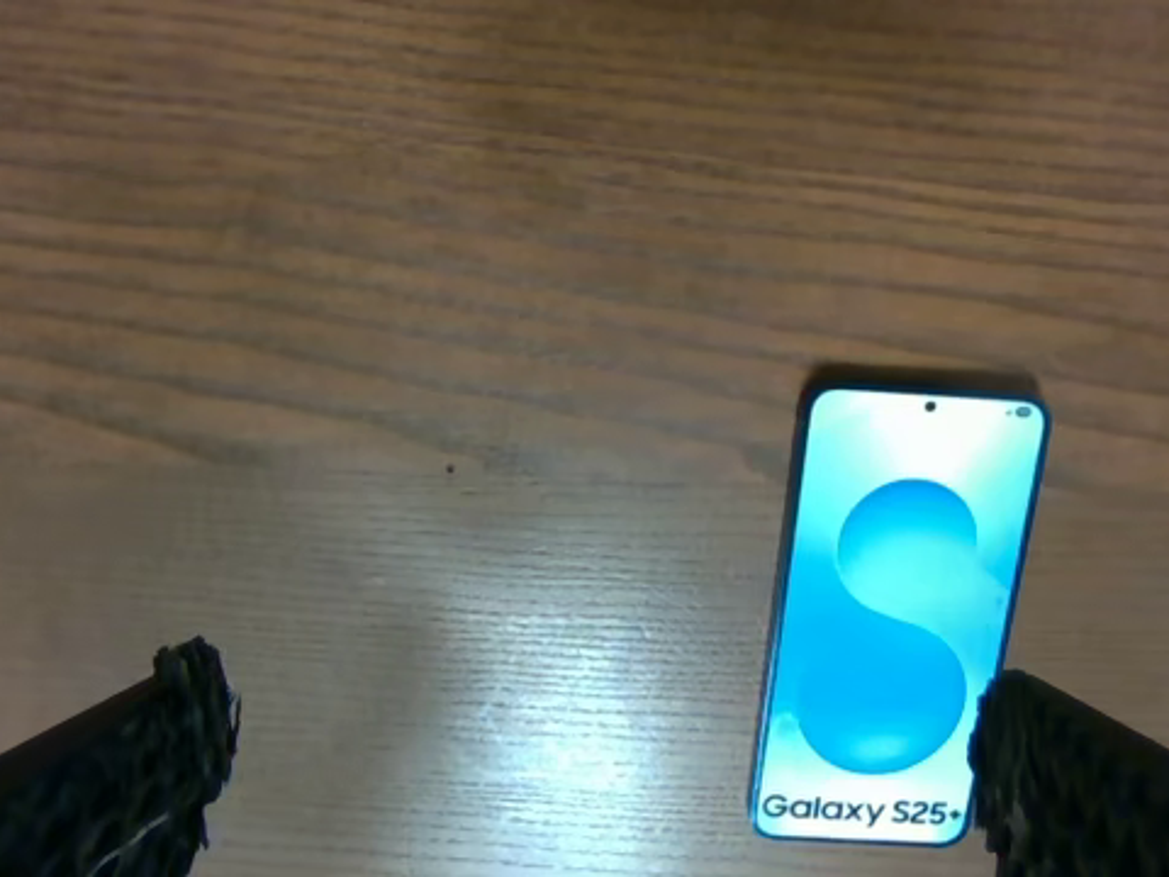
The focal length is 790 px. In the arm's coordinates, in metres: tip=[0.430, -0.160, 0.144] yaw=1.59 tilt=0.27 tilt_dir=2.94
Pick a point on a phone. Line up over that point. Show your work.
Phone: pixel (919, 461)
Spot straight below the gripper: (570, 453)
Gap right in the picture ≈ 0.106 m
Gap up in the picture ≈ -0.001 m
Picture right, in the arm's axes = (cos(yaw), sin(yaw)) = (cos(1.59), sin(1.59)) = (-0.019, 1.000)
Picture up, in the arm's axes = (-sin(yaw), cos(yaw)) = (-1.000, -0.019)
Move = gap right × picture right + gap up × picture up = 0.106 × (-0.019, 1.000) + (-0.001) × (-1.000, -0.019) = (-0.001, 0.106) m
Target = tip + move = (0.430, -0.160) + (-0.001, 0.106) = (0.429, -0.054) m
Distance to move = √((-0.001)² + 0.106²) = 0.106 m
Already lined up (within 0.02 m)? 0.106 ≥ 0.02, so no
